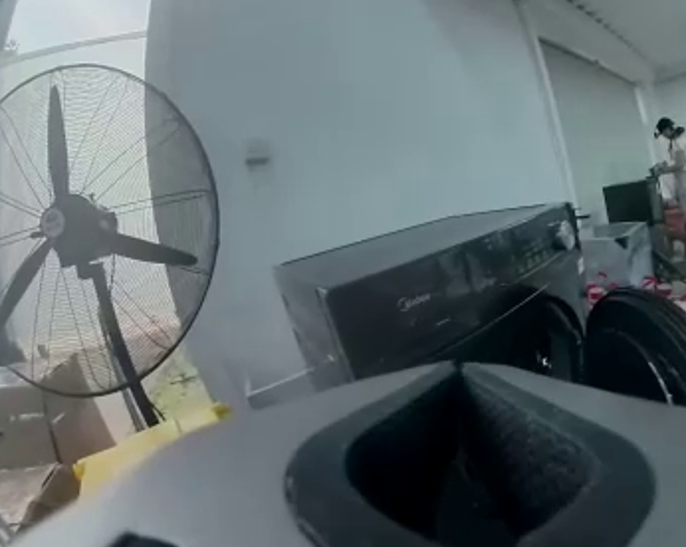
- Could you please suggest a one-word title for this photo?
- Laundry
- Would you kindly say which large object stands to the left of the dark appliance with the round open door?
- A large black fan
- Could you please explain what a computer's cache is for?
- A cache keeps frequently used data close at hand so that the computer can get to it more quickly.
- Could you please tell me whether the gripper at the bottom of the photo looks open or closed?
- It appears closed
- How far is the machine at pixel (435,288) away from point (558,4) (m)? Return JSON.
- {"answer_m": 3.21}
- I want to know how far point (558,4) is from the camera. [m] Return JSON.
- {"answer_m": 1.53}
